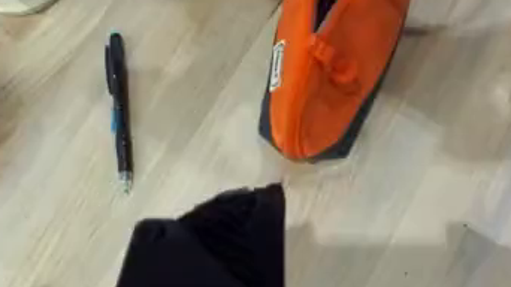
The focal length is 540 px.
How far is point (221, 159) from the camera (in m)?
0.451
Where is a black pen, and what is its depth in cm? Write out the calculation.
Location: (115, 63)
Edges: (112, 33), (126, 191)
Size in the image = sqrt((126 - 112)**2 + (191 - 33)**2) = 159 px
Actual size ~ 14.0 cm
Depth = focal length * actual size / size in the image = 540 * 14.0 / 159 = 47.5 cm
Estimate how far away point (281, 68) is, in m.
0.398
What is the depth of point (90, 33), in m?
0.493
